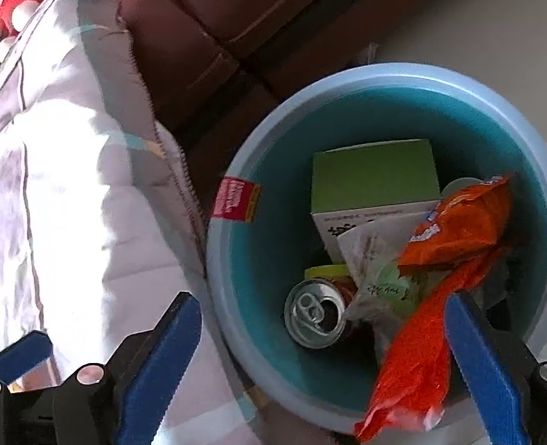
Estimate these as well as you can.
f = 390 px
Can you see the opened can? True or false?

True.

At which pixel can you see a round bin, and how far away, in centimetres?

(392, 73), 23 cm

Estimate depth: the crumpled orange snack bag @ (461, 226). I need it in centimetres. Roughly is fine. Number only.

22

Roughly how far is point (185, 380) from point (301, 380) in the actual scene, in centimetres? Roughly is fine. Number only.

8

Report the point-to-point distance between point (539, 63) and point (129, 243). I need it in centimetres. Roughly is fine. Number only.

74

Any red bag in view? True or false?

True.

